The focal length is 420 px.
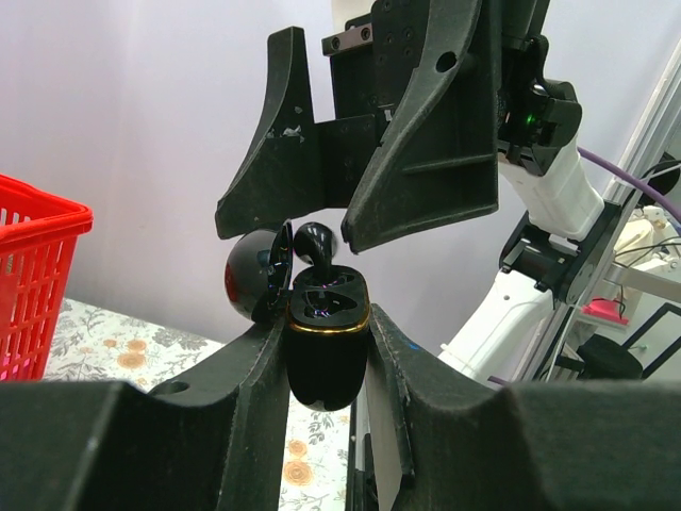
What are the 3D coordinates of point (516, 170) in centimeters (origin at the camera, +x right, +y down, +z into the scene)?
(16.5, -7.9, 37.2)

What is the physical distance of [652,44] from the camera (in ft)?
1.941

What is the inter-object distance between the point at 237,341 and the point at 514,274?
46.0 cm

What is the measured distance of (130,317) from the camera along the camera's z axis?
735 mm

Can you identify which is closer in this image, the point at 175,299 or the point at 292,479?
the point at 292,479

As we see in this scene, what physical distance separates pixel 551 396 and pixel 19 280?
52.2 centimetres

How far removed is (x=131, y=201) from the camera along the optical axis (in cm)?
71.9

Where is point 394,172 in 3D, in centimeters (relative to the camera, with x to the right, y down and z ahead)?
(2.2, -3.1, 15.1)

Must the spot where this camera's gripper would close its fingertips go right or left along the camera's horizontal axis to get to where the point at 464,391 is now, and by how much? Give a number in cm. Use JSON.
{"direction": "right", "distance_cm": 2.4}

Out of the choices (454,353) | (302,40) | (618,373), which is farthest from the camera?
(618,373)

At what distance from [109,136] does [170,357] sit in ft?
1.238

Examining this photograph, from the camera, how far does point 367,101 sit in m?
0.231

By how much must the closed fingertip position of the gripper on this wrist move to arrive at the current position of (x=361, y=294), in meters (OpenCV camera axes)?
(0.010, -0.007, -0.021)

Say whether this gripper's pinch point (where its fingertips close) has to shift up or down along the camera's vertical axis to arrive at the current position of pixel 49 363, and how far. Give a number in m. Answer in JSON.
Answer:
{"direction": "down", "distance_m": 0.127}

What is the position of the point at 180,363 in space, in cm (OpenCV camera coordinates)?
(-24.0, 16.4, 65.7)

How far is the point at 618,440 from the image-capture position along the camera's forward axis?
0.104 feet

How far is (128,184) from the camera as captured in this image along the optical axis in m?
0.710

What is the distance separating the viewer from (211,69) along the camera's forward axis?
64.3 centimetres

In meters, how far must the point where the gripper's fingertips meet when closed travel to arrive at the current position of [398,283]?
0.600

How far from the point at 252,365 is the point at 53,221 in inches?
17.30

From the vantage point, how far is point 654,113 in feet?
1.977

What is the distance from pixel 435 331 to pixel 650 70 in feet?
1.694

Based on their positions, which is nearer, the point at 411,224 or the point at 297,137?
the point at 411,224

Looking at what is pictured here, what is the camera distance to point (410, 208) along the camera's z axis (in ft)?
0.527

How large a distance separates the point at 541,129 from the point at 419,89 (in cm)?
17.3

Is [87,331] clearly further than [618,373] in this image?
No

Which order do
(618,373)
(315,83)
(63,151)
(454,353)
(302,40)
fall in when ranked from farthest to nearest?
(618,373) → (63,151) → (315,83) → (454,353) → (302,40)
